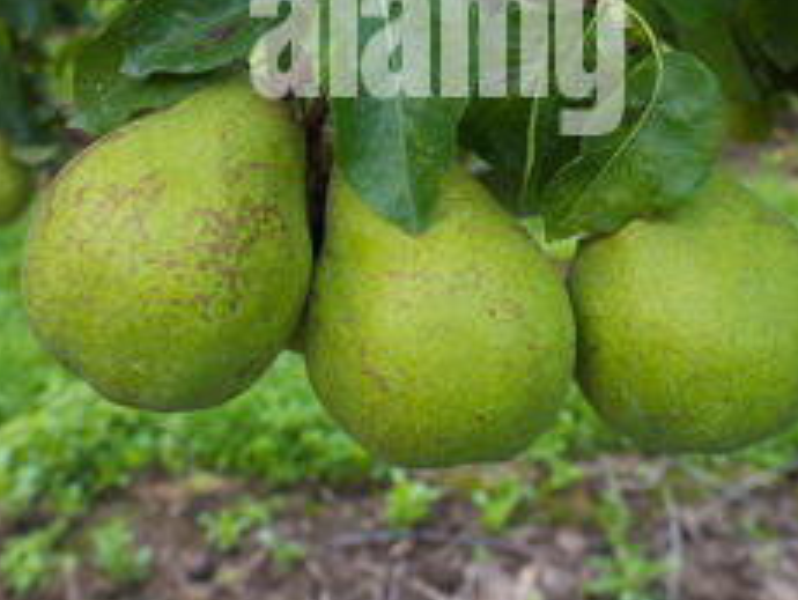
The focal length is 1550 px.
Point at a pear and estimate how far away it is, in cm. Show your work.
Location: (175, 251)
Endpoints: (98, 390), (261, 98)
Size in the image = √((261 − 98)² + (390 − 98)²) = 334 px
Actual size ≈ 8.8 cm
Distance = focal length × actual size / size in the image = 1550 × 8.8 / 334 = 40.8 cm
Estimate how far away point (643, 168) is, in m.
0.431
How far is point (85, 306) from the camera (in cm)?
40.0
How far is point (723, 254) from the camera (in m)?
0.442
